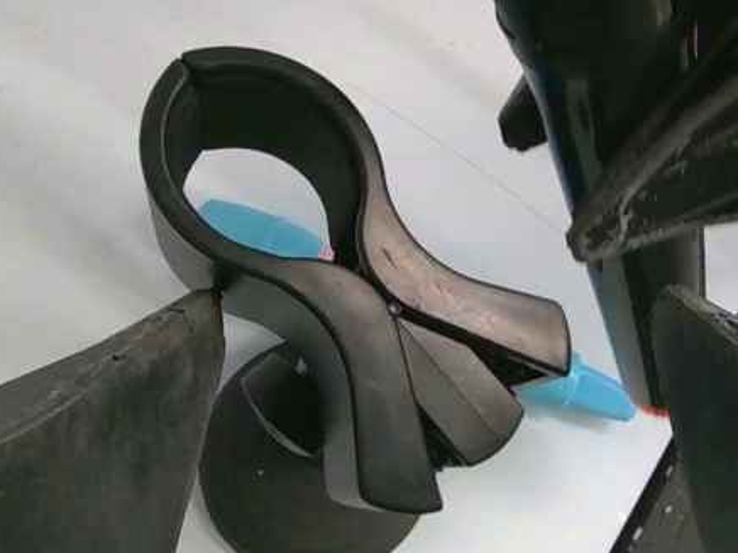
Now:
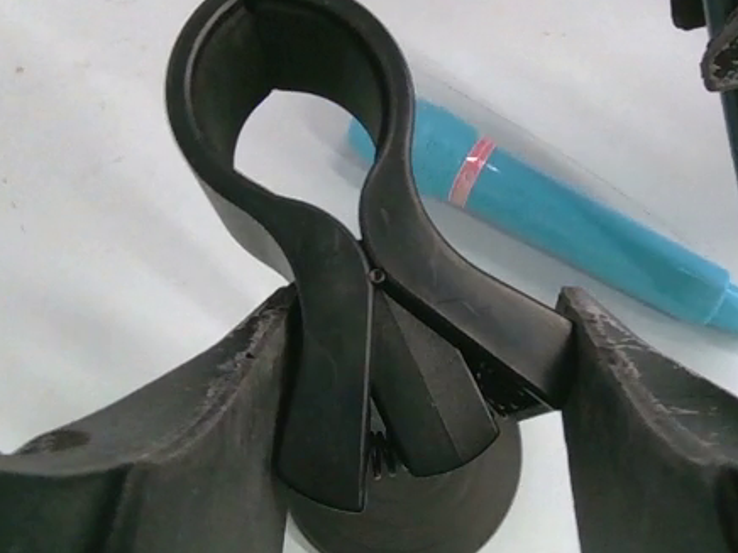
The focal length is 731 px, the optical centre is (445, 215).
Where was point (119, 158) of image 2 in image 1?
[17, 143]
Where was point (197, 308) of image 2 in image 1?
[96, 298]
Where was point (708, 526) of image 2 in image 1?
on the gripper
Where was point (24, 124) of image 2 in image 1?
out of view
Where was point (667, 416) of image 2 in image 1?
on the gripper
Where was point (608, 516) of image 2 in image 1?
on the gripper
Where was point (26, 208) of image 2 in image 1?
out of view
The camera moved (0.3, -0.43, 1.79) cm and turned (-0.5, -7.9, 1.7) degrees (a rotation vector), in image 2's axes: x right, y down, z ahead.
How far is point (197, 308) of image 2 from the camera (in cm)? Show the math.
In image 1: (96, 298)
Lens distortion: small
Without the rotation = (96, 298) rotated by (0.5, 7.9, -1.7) degrees = (215, 296)
Parallax in x = 215 - 197 = 18 px
Pixels from centre = 215 - 445 = -230 px
Depth = (focal length * move right - pixels from centre * move ahead) / parallax = (731 * 0.3 - (-230) * 1.79) / 18 = (219.3 - (-411.7)) / 18 = 631 / 18 = 35.1 cm
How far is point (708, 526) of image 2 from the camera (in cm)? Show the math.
In image 1: it moves with the camera, so can't triangulate
Estimated depth ≈ 6.8 cm
